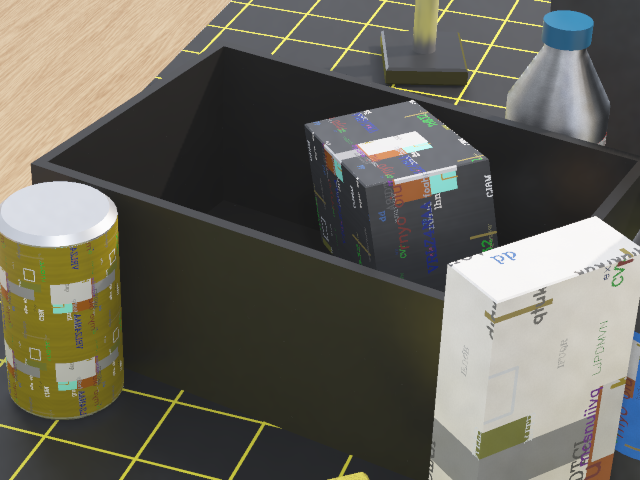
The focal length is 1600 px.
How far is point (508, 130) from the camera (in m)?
0.971
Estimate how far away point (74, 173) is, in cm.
90.2
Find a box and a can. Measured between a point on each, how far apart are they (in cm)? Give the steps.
Box: pixel (400, 192), depth ≈ 85.4 cm
Can: pixel (61, 299), depth ≈ 85.7 cm
Gap in the image plane ≈ 19.0 cm
Depth gap = 85.7 - 85.4 = 0.3 cm
Straight-line distance = sqrt(gap in the image plane^2 + depth gap^2) = sqrt(19.0^2 + 0.3^2) = 19.0 cm
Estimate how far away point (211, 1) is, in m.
3.528
